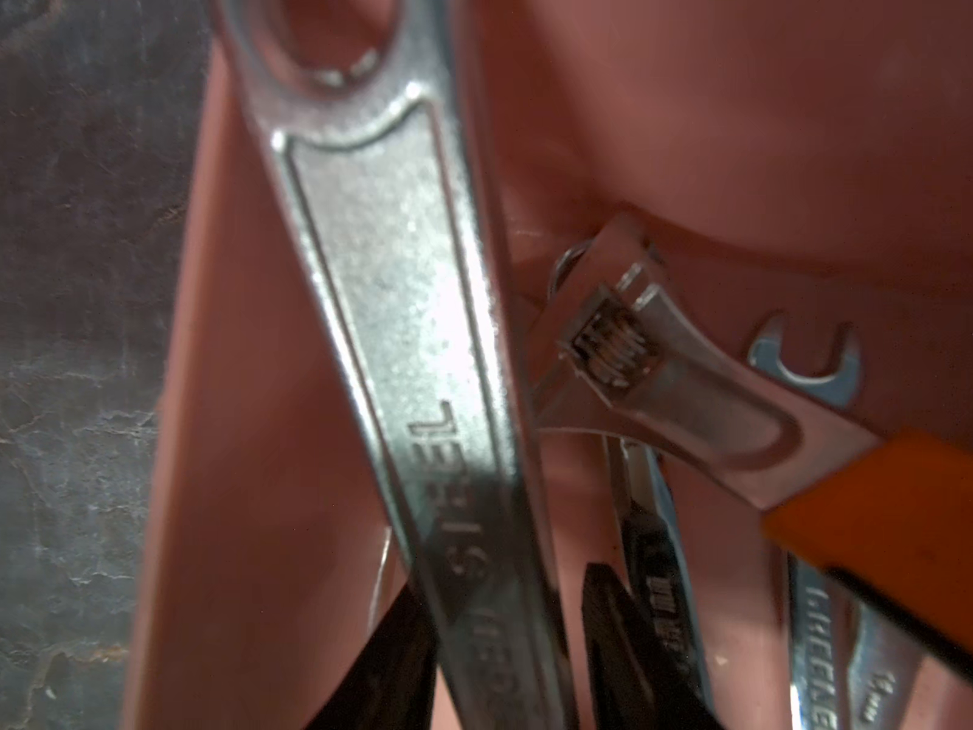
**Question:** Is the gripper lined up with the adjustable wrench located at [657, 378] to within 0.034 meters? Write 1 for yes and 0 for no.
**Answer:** 0

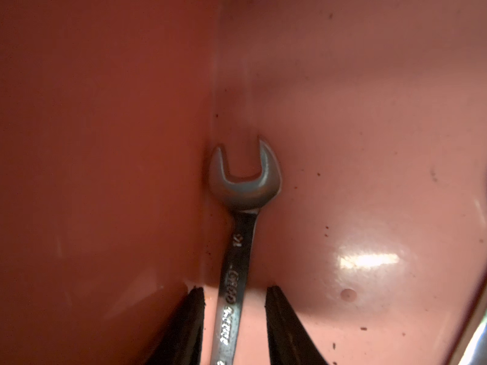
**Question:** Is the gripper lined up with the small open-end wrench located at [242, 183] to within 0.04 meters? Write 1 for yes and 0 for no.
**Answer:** 0

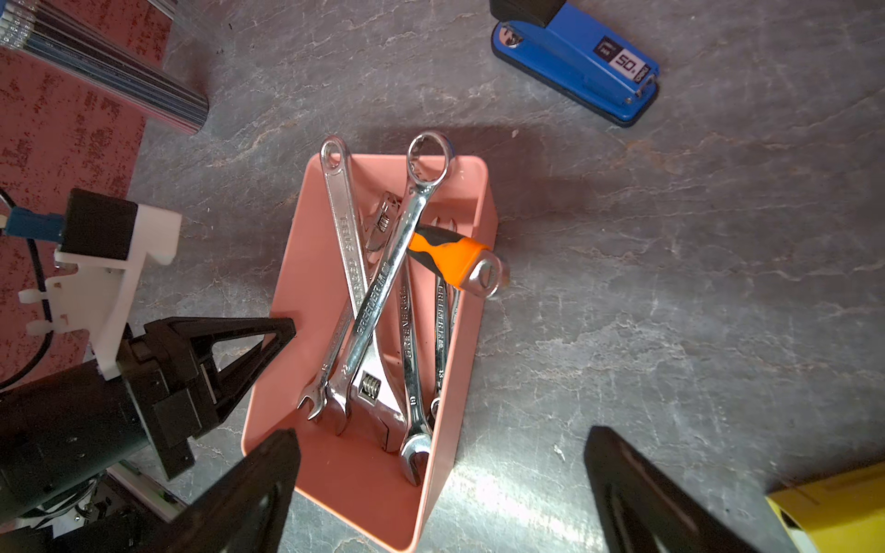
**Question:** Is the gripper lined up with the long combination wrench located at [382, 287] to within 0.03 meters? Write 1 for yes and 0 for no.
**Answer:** 0

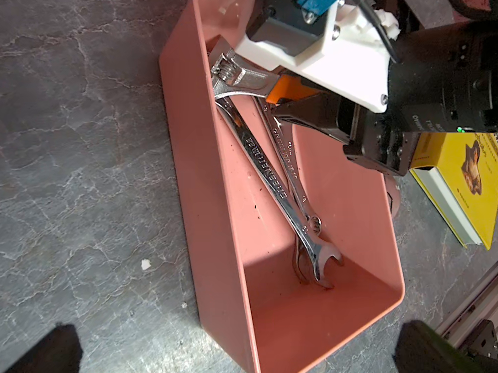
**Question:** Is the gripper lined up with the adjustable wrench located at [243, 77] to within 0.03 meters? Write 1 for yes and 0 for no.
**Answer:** 1

